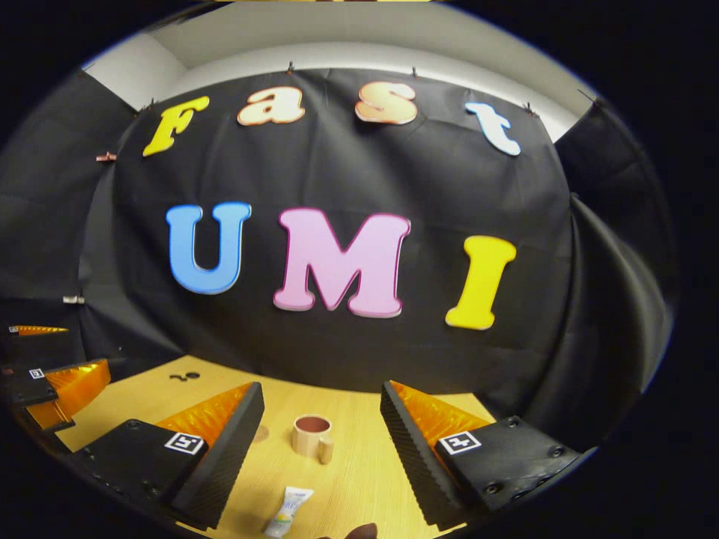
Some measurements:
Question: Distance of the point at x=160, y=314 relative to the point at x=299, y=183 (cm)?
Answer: 70.9cm

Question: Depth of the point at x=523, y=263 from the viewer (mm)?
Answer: 628mm

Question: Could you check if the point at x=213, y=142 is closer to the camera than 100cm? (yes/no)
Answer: Yes

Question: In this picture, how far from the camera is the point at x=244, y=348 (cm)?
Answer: 68.1cm

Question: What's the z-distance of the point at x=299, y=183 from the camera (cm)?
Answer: 62.0cm

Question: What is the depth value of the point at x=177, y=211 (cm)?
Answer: 58.1cm

